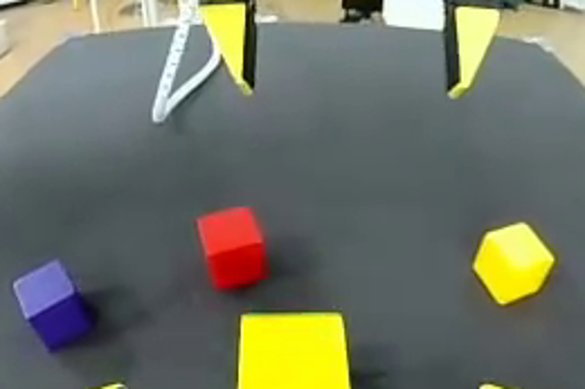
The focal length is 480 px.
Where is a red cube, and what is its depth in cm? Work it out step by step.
Position in the image: (232, 243)
Edge pixels: (225, 212), (243, 284)
Span in the image = √((243 - 225)² + (284 - 212)²) = 74 px
True span ≈ 4.1 cm
Depth = focal length · true span / span in the image = 480 · 4.1 / 74 = 26.6 cm
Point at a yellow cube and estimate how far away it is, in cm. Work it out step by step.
Position in the image: (293, 376)
Edge pixels: (239, 380), (347, 380)
Span in the image = 347 - 239 = 108 px
True span ≈ 2.9 cm
Depth = focal length · true span / span in the image = 480 · 2.9 / 108 = 12.9 cm
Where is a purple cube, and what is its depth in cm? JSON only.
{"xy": [48, 297], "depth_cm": 20.9}
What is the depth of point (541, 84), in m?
0.480
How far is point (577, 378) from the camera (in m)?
0.218
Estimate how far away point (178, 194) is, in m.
0.318
